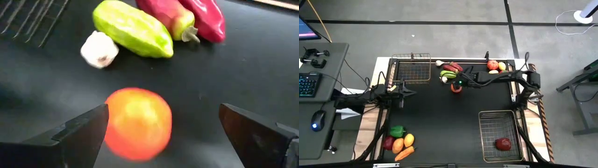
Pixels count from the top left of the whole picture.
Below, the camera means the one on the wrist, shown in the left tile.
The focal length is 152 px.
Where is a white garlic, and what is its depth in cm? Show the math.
Position in the image: (99, 49)
Opposite edges: (89, 64), (109, 37)
Span in pixels = sqrt((109 - 89)^2 + (64 - 37)^2) = 34 px
Actual span ≈ 4.3 cm
Depth = focal length * actual span / span in pixels = 152 * 4.3 / 34 = 19.2 cm
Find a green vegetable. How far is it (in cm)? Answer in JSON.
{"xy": [133, 28], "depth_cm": 17.7}
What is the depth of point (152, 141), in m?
0.129
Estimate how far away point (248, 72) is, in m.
0.193
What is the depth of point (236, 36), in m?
0.206
